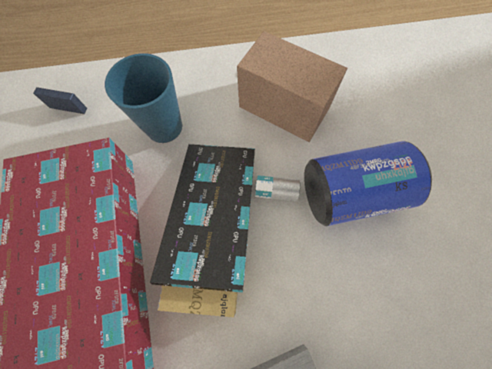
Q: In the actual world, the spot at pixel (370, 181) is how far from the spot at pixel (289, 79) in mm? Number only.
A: 138
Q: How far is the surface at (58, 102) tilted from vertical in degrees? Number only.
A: 0
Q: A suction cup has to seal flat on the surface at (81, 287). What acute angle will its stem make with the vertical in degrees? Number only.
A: 0
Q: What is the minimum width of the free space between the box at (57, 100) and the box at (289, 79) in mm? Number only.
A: 210
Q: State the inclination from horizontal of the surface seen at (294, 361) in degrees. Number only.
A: 1
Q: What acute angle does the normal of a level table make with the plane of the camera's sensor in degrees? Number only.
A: 70
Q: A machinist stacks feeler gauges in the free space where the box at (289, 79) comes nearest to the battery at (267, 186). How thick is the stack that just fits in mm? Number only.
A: 60
